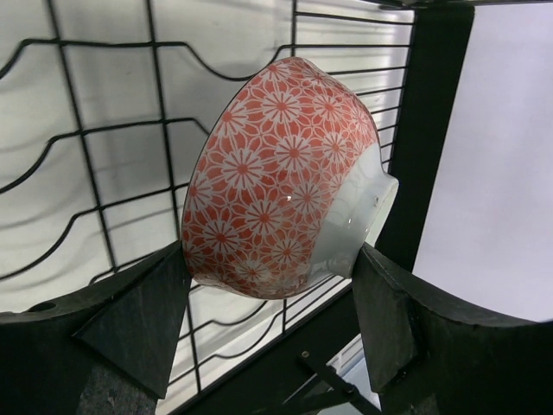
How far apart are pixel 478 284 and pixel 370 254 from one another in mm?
456

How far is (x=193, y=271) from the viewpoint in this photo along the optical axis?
5.09 inches

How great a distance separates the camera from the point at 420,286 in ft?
0.300

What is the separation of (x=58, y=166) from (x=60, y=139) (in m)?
0.012

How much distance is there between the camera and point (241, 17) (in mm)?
183

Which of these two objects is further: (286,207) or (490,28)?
(490,28)

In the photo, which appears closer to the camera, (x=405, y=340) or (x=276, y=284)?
(x=405, y=340)

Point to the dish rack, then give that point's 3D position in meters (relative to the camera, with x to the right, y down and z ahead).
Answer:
[399,45], at (0.102, -0.141, 0.296)

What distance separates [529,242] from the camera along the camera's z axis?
429mm

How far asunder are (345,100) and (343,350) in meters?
0.254

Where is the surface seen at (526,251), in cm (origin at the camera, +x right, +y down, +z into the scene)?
(31.4, 5.8, 43.4)

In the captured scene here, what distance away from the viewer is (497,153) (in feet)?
1.404

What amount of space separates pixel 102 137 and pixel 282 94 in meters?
0.090

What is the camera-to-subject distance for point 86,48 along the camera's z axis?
138 millimetres

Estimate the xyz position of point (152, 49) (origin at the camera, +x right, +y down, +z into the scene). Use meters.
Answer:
(-0.060, -0.072, 0.155)

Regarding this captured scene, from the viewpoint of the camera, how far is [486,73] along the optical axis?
1.361ft

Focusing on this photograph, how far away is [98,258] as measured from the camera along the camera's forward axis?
17.0cm

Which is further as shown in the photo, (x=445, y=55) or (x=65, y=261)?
(x=445, y=55)
